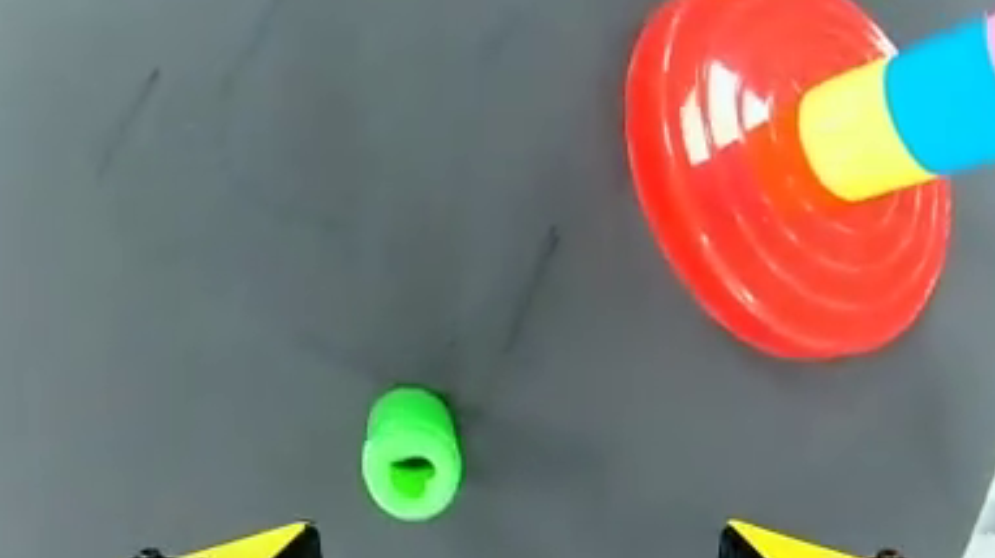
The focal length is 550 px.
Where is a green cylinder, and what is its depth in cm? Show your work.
Position in the image: (407, 455)
Edge pixels: (360, 455), (462, 455)
Span in pixels = 462 - 360 = 102 px
Actual span ≈ 2.4 cm
Distance from the camera = focal length × actual span / span in pixels = 550 × 2.4 / 102 = 12.9 cm
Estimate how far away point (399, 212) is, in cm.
17.5
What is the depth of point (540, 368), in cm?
18.6
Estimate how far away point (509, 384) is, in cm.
18.4
